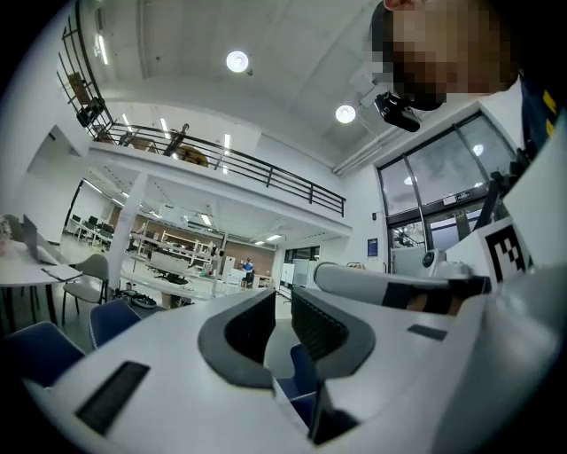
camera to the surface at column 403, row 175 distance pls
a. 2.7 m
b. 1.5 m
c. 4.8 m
a. 2.7 m
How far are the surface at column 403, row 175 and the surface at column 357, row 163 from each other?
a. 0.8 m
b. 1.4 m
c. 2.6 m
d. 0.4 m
b. 1.4 m
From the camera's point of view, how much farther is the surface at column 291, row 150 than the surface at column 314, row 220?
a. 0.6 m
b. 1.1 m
a. 0.6 m
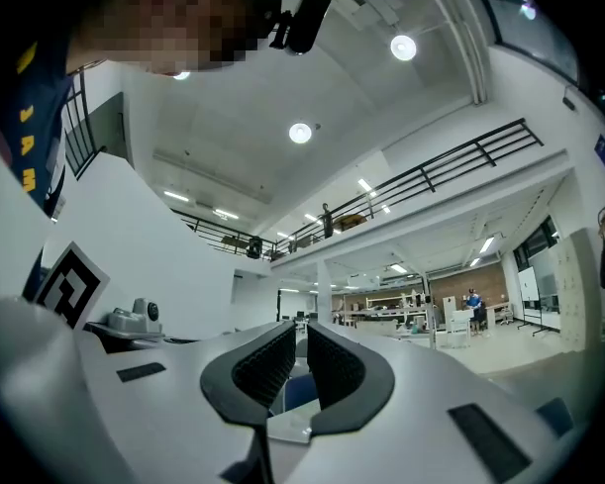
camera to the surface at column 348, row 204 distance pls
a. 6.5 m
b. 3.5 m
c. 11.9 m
b. 3.5 m
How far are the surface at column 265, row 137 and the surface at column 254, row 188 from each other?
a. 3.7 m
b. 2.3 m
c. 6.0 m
b. 2.3 m
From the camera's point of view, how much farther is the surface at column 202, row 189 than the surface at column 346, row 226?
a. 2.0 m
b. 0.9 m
a. 2.0 m
